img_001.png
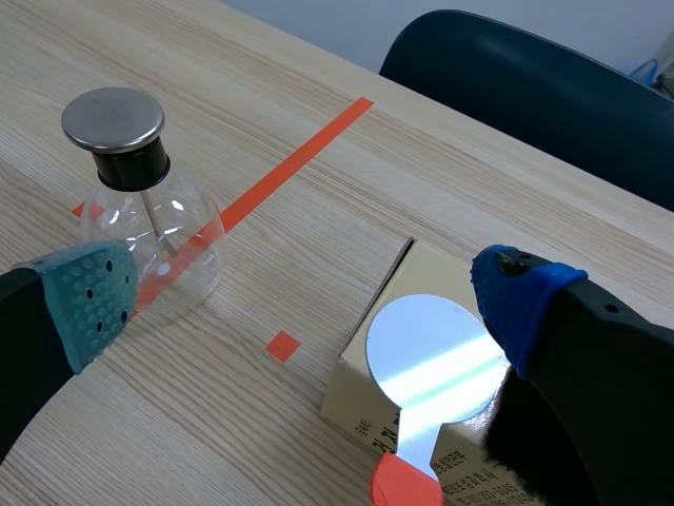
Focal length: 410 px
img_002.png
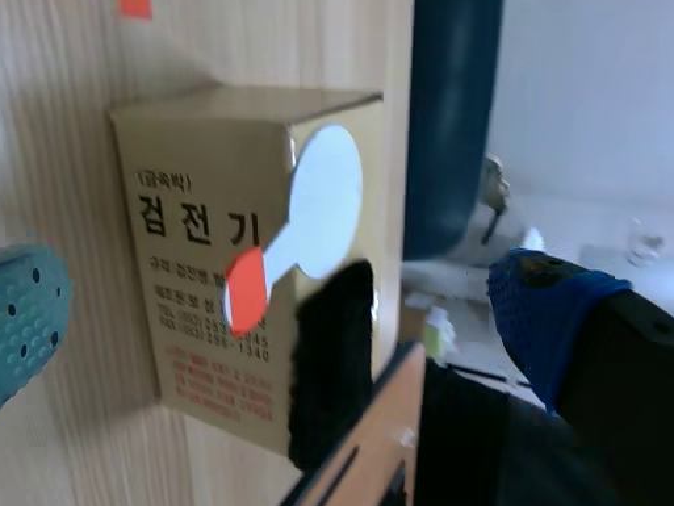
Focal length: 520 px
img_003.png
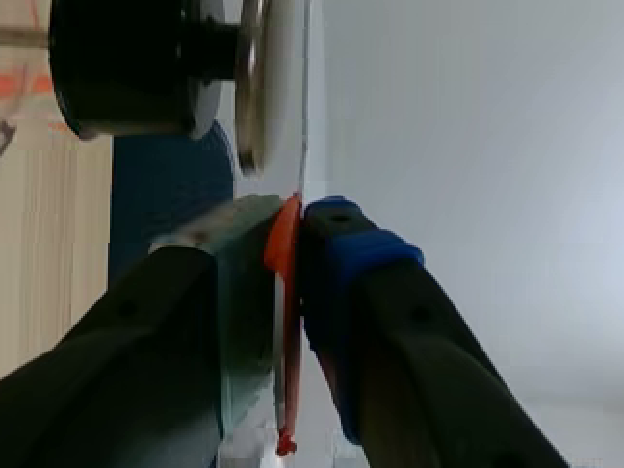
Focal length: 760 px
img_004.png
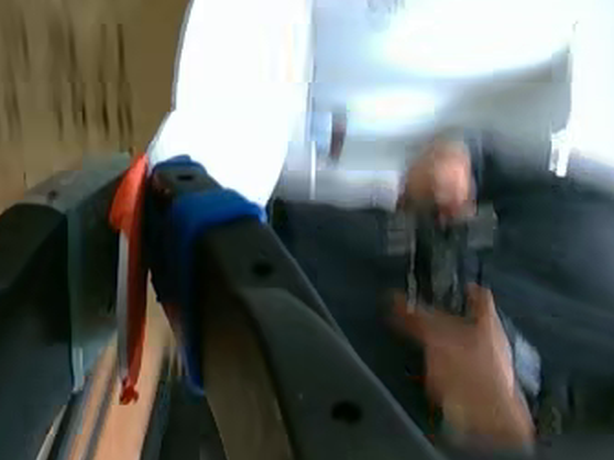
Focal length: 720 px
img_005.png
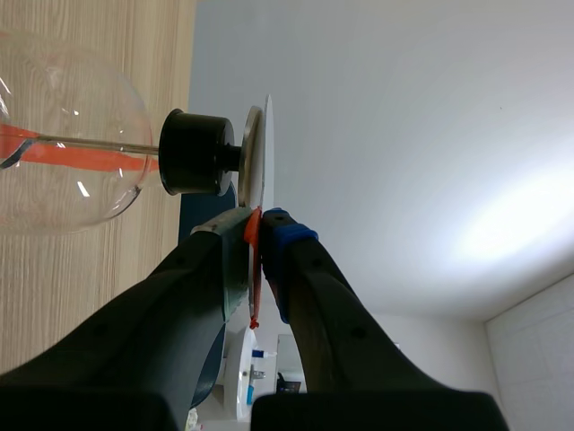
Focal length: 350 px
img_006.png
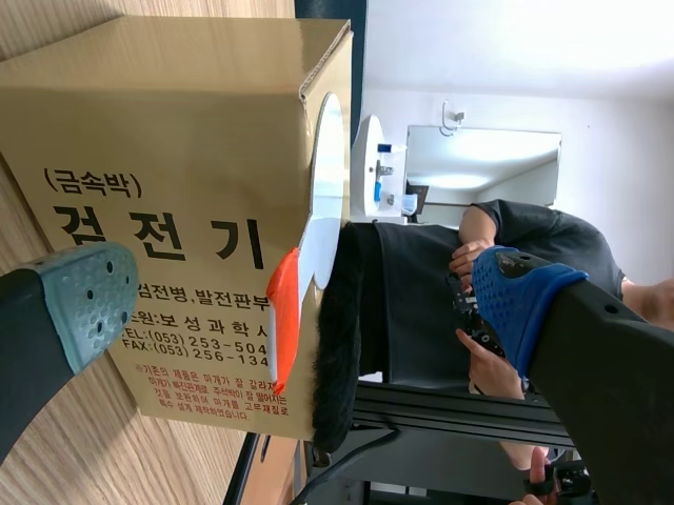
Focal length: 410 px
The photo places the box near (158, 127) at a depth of 113 mm.
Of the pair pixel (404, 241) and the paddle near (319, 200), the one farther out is pixel (404, 241).
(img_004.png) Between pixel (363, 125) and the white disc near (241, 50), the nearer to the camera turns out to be the white disc near (241, 50).
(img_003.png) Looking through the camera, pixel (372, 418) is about 92 mm away.
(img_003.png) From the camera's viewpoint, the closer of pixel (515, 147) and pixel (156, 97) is pixel (156, 97).
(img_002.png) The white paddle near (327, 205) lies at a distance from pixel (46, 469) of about 189 mm.
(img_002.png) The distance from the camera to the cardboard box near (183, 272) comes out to 255 mm.
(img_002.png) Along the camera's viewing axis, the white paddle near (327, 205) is 235 mm out.
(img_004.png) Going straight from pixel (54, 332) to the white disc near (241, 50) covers 93 mm.
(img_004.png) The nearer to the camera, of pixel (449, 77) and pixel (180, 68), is pixel (180, 68).
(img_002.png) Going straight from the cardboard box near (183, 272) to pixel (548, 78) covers 1777 mm.
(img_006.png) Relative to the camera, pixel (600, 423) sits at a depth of 72 mm.
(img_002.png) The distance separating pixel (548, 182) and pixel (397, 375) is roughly 2002 mm.
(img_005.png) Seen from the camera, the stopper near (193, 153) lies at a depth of 146 mm.
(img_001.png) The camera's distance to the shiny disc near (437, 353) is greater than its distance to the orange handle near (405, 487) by 44 mm.
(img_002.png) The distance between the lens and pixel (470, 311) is 2449 mm.
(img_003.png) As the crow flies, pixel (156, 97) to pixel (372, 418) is 80 mm.
